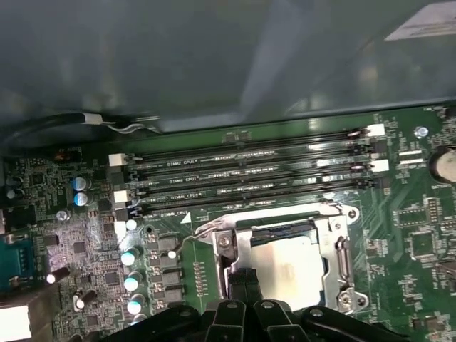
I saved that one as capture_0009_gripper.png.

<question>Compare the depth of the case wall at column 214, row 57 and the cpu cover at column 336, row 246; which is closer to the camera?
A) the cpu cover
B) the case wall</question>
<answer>B) the case wall</answer>
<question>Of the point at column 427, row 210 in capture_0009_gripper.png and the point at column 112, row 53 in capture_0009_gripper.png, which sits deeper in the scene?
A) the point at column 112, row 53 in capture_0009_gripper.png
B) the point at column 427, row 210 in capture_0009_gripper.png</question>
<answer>B) the point at column 427, row 210 in capture_0009_gripper.png</answer>
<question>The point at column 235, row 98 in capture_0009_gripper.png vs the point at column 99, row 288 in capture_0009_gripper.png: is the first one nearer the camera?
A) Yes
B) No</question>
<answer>A) Yes</answer>
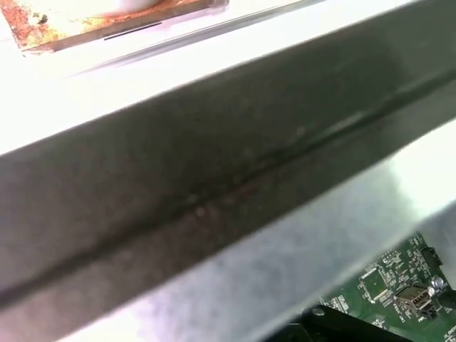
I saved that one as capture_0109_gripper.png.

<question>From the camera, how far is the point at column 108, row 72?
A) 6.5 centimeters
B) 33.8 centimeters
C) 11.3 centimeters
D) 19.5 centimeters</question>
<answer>D) 19.5 centimeters</answer>
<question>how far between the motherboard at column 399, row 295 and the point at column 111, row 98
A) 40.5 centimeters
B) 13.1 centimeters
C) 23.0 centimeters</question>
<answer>C) 23.0 centimeters</answer>
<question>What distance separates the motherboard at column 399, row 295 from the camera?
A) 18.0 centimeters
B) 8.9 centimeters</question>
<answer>A) 18.0 centimeters</answer>
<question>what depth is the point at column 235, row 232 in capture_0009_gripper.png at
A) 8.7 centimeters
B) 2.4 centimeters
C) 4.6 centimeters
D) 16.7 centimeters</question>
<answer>D) 16.7 centimeters</answer>
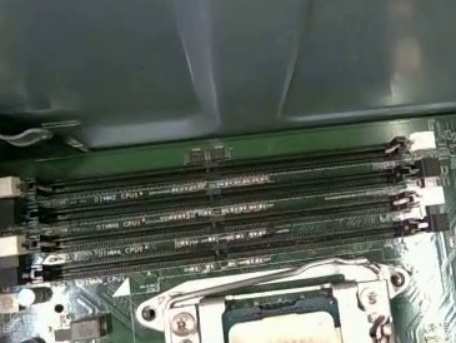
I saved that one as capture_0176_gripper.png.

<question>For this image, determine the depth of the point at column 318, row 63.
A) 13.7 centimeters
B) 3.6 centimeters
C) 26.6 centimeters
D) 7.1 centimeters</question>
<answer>A) 13.7 centimeters</answer>
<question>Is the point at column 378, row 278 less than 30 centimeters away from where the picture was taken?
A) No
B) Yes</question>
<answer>B) Yes</answer>
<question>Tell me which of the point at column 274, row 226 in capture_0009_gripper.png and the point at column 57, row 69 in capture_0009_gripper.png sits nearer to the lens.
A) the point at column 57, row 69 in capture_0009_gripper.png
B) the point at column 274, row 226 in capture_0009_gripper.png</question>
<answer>A) the point at column 57, row 69 in capture_0009_gripper.png</answer>
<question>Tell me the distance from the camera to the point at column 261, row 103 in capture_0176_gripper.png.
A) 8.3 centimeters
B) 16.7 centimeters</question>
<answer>B) 16.7 centimeters</answer>
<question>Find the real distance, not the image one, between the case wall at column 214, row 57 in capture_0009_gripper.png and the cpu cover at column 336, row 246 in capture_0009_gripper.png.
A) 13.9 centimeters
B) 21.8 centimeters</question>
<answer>A) 13.9 centimeters</answer>
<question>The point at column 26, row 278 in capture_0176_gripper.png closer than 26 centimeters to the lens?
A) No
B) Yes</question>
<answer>B) Yes</answer>
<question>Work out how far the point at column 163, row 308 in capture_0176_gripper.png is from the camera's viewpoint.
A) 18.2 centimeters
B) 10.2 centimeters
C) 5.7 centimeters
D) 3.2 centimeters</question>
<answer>A) 18.2 centimeters</answer>
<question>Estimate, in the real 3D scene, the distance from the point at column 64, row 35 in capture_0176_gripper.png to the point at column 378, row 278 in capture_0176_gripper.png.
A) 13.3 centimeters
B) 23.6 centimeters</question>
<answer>A) 13.3 centimeters</answer>
